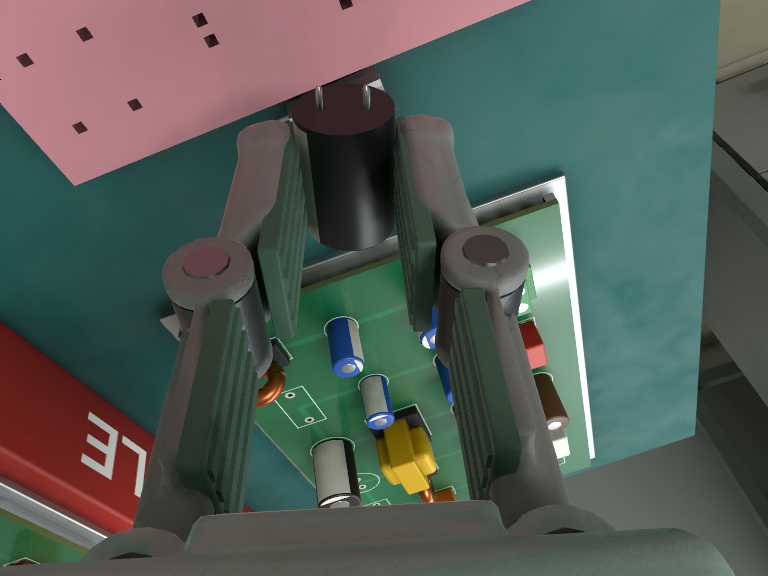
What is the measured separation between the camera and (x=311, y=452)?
1.076 feet

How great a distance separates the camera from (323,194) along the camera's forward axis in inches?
5.34

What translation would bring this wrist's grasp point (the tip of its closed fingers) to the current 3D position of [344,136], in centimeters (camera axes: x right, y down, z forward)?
(0.0, -1.2, -1.1)

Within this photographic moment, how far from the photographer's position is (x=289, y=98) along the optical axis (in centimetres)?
18.3

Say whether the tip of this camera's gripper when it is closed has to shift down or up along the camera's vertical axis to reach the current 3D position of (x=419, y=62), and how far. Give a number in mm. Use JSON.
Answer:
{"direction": "up", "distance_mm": 53}

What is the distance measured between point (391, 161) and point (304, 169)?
0.019 meters

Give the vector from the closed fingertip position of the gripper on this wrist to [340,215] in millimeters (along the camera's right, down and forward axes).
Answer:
(-2, 3, 3)

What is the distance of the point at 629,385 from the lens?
0.358 metres

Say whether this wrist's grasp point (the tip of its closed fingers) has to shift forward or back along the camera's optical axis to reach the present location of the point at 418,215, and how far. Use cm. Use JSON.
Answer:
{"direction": "back", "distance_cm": 2.3}

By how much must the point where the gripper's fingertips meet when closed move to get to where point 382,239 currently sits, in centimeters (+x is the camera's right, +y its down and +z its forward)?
(0.7, 0.7, 1.2)

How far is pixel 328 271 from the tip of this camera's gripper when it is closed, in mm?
114

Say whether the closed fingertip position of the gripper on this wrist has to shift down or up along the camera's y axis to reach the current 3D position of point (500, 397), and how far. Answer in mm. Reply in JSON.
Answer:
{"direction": "down", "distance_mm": 34}

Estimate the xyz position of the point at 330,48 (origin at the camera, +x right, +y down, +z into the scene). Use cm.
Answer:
(-1.5, -6.9, 17.5)

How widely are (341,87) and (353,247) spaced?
0.036m

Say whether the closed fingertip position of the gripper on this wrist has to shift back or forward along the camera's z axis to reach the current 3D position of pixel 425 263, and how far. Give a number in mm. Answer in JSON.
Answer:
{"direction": "back", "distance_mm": 25}

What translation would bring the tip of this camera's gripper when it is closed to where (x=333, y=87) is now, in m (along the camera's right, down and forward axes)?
(-0.004, -0.026, 0.003)

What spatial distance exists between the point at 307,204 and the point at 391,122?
0.028 meters

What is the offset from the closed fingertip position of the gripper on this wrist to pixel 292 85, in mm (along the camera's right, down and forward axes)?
(-19, -41, 46)

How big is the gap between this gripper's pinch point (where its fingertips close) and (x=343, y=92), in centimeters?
2.5

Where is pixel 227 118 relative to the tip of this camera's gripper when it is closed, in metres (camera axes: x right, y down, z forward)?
(-0.040, -0.032, 0.050)
